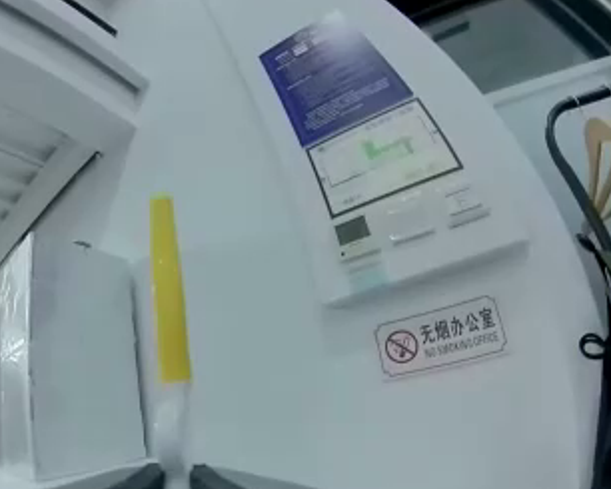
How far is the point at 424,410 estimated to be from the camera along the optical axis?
0.559 meters

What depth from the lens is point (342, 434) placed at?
58.1cm

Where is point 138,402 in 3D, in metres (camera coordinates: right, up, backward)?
(-0.463, -0.459, -0.701)

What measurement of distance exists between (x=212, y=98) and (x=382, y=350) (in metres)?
1.004

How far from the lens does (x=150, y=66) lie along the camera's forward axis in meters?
1.389

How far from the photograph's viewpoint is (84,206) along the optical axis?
3.991 ft

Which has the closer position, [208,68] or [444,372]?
[444,372]

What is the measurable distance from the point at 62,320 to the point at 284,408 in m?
0.620

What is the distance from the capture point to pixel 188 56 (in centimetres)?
126.4

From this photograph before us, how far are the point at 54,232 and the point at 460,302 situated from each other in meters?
1.783

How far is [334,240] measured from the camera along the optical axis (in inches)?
27.46

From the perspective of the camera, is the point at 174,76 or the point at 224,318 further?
the point at 174,76

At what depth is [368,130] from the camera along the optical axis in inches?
29.97

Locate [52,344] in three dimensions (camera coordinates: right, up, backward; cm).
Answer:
(-60.9, -22.9, -53.3)

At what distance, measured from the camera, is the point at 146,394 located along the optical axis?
73.4 cm

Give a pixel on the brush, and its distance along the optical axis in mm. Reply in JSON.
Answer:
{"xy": [166, 314], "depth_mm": 104}

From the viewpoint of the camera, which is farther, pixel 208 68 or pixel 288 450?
pixel 208 68

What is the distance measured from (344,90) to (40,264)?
93.4 centimetres
